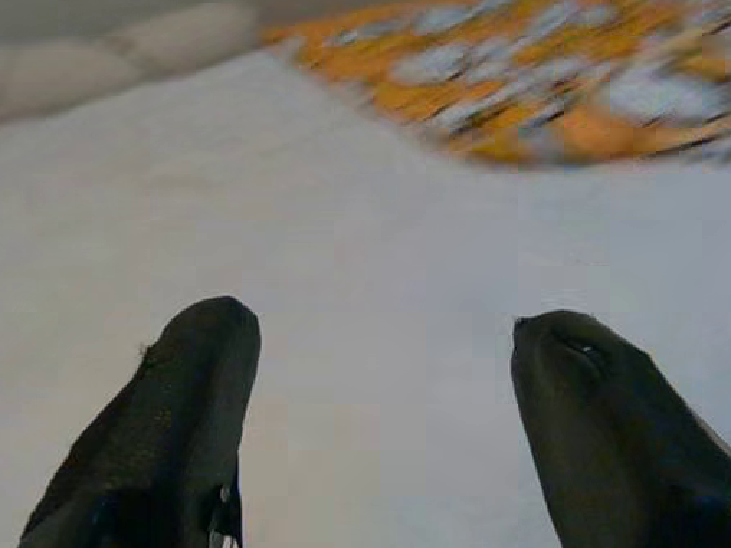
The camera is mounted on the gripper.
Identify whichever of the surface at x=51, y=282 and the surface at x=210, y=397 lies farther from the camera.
The surface at x=51, y=282.
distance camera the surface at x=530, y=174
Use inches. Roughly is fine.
~23 inches.
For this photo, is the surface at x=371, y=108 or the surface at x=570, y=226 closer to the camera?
The surface at x=570, y=226.
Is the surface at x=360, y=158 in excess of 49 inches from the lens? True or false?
False.
